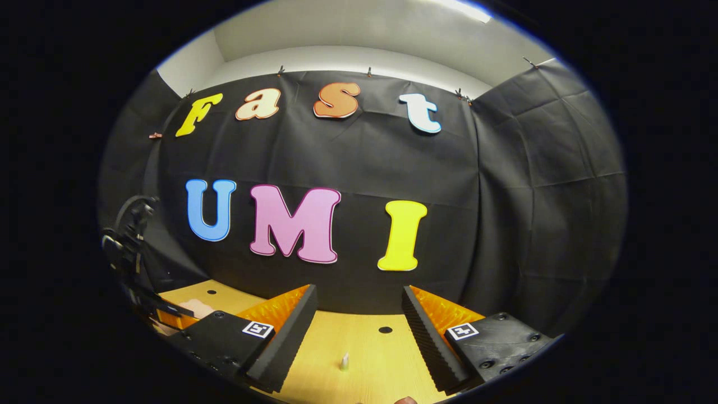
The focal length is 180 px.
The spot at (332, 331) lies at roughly 54 centimetres from the camera.
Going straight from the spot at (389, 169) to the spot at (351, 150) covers 16 centimetres.
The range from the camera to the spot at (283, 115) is 62 centimetres.
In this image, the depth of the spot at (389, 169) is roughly 65 centimetres.
